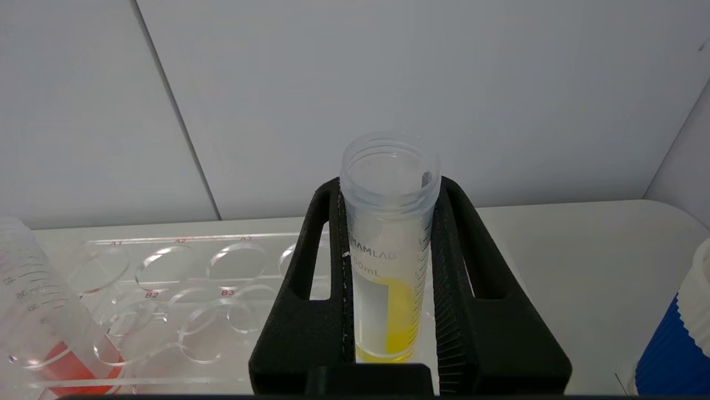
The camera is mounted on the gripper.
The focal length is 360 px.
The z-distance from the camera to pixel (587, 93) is twenty-seven centimetres.
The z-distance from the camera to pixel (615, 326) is twenty-two centimetres.
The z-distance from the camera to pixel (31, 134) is twenty-eight centimetres.
